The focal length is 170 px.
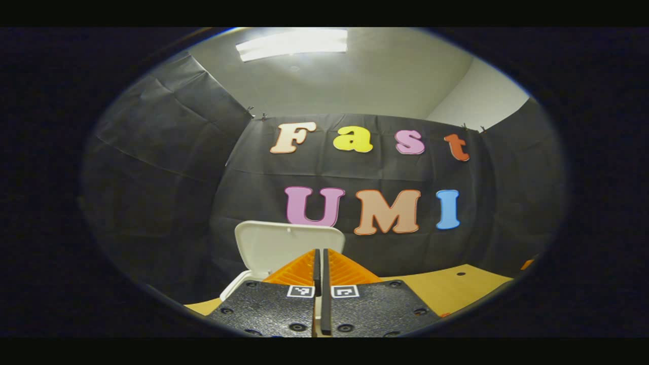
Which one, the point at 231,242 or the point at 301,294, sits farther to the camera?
the point at 231,242

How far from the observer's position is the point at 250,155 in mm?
1008

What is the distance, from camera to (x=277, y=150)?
3.377 feet

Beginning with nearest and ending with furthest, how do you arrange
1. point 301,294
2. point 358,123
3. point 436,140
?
point 301,294 → point 436,140 → point 358,123

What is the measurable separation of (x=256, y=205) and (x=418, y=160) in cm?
100.4

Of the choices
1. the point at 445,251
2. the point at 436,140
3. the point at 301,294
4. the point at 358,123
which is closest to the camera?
the point at 301,294

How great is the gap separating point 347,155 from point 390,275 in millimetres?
829

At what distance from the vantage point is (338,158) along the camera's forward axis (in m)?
0.936

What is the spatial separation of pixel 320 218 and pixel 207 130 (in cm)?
93.7

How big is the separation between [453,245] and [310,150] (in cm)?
109.6

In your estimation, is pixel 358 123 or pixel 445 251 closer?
pixel 445 251

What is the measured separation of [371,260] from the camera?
2.362ft

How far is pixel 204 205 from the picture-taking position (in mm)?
763

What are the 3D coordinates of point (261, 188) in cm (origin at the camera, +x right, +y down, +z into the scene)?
(-38.1, 2.8, 91.1)

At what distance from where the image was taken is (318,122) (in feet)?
3.529

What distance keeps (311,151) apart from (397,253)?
2.781 ft

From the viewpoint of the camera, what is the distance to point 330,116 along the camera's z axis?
1078mm

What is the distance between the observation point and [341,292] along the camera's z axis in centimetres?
7.2

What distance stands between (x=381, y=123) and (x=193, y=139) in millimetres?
1203

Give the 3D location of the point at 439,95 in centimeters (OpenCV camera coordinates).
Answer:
(149.7, -131.6, 133.9)

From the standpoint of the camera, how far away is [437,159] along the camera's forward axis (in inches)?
30.54

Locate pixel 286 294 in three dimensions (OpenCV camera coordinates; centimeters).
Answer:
(-2.2, 7.2, 6.9)

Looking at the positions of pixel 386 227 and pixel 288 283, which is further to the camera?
pixel 386 227
